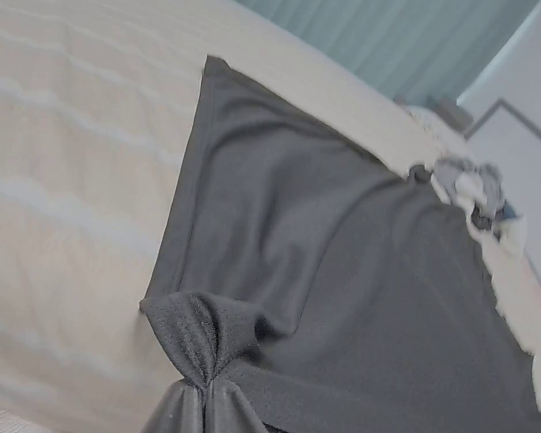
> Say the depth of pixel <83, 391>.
about 13.7 cm
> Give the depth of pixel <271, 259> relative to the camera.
about 19.7 cm
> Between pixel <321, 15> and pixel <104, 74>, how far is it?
about 170.8 cm
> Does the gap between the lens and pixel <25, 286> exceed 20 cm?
no
